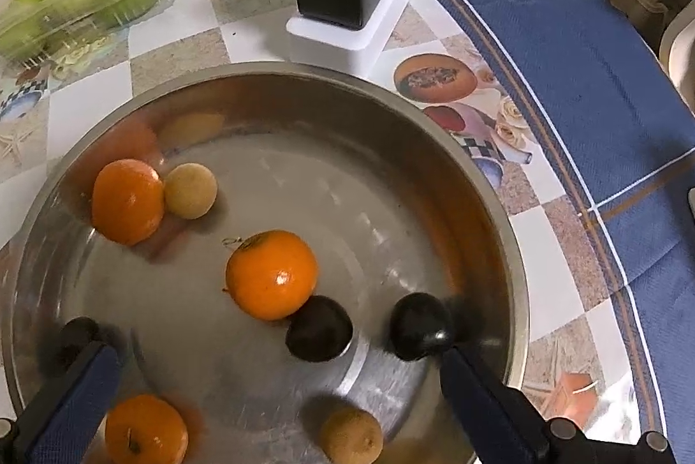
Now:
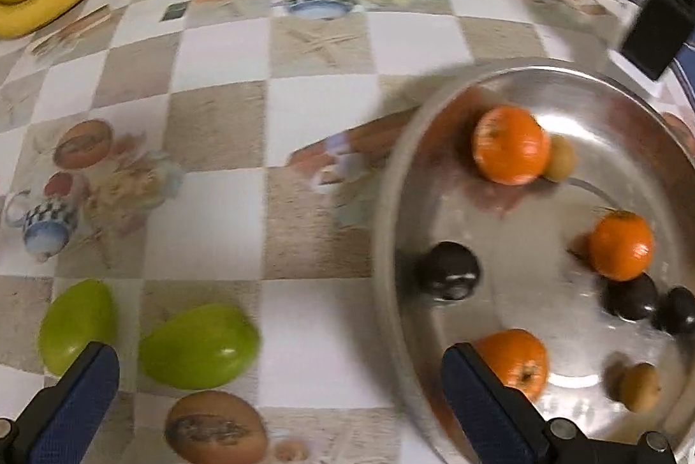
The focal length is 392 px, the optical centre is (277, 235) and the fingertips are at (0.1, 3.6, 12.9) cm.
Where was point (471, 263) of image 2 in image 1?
[89, 335]
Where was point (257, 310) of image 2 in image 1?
out of view
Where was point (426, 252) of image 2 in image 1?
[60, 333]
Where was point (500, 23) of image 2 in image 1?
[179, 44]
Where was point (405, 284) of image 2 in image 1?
[43, 366]
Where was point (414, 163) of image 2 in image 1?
[38, 248]
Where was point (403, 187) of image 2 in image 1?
[21, 279]
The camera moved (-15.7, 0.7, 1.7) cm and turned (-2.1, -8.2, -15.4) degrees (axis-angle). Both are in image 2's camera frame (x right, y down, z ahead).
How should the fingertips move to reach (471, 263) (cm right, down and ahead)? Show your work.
Same point in image 1: (89, 335)
Lens distortion: too large to triangulate
Depth by eye ≈ 15.5 cm
Right of the camera ≈ 8.4 cm
Down from the camera ≈ 1.2 cm
From the fingertips = (right, down, depth) − fingertips = (8.4, 1.2, 15.5) − (0.1, 3.6, 12.9) = (8.3, -2.4, 2.6) cm
Between the fingers? no
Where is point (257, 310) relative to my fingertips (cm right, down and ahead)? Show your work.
Same point in image 1: out of view, so can't triangulate
Depth by eye ≈ 18.6 cm
Right of the camera = (x − centre x) × depth ÷ focal length = (257 − 277) × 18.6 ÷ 392 = -0.9 cm
Down from the camera = (y − centre y) × depth ÷ focal length = (310 − 235) × 18.6 ÷ 392 = 3.6 cm
From the fingertips = (right, down, depth) − fingertips = (-0.9, 3.6, 18.6) − (0.1, 3.6, 12.9) = (-1.0, 0.0, 5.7) cm
Between the fingers? no
